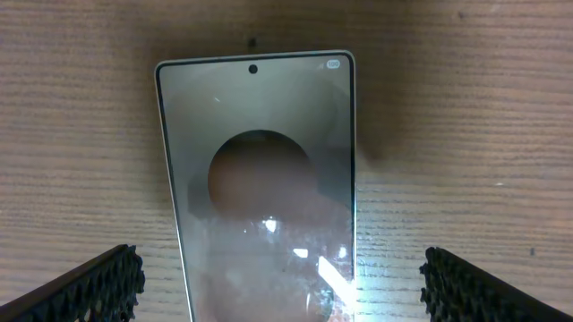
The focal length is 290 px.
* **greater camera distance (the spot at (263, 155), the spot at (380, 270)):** spot at (380, 270)
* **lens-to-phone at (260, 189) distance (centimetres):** 12.3
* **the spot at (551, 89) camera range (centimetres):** 12.5
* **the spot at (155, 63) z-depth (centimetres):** 12.0
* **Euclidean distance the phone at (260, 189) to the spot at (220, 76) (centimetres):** 4.8
